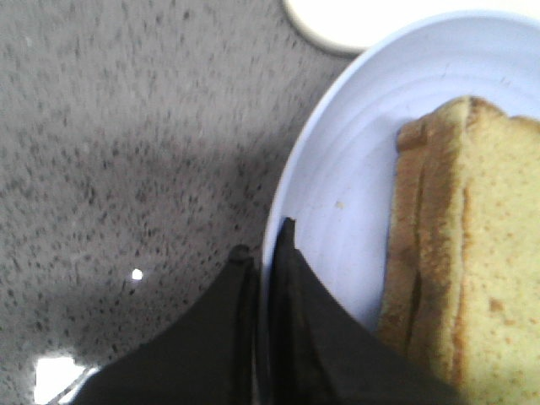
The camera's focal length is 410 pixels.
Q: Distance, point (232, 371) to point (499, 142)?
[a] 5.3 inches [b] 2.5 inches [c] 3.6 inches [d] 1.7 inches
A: a
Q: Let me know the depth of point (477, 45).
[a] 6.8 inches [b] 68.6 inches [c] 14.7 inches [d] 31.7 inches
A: a
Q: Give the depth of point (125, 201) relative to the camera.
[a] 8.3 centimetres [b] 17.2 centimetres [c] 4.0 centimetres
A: b
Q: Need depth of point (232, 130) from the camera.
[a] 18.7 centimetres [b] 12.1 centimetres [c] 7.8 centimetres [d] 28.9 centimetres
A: a
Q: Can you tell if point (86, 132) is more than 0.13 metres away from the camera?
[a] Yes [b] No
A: a
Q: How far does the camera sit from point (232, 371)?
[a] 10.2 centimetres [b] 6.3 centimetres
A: b
